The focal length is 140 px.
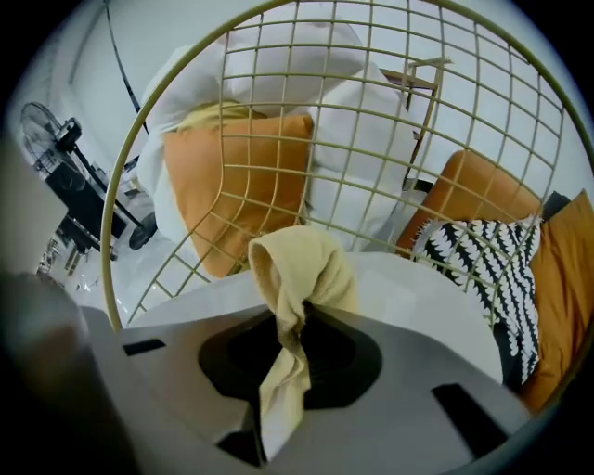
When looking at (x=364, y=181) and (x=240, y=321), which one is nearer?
(x=240, y=321)

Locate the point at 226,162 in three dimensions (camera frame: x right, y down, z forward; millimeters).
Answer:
(-150, -156, 254)

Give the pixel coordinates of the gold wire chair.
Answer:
(380,117)

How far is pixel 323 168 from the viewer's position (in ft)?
1.193

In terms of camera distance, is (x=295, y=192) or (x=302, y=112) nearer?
(x=302, y=112)

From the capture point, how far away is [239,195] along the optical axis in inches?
12.07

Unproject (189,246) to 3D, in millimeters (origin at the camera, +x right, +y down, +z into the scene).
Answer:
(-420, 35, 461)

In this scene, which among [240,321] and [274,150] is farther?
[274,150]

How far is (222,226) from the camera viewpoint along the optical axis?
0.339 m

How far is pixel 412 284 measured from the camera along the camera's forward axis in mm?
118

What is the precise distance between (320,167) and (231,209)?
263mm

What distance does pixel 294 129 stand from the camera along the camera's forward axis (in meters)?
0.261

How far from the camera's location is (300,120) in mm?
257

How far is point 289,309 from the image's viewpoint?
92 mm

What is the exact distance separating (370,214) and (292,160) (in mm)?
255

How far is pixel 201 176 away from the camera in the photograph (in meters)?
0.265

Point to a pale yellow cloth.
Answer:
(302, 268)

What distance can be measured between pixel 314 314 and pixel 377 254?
104mm

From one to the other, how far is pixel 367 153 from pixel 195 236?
0.474 m
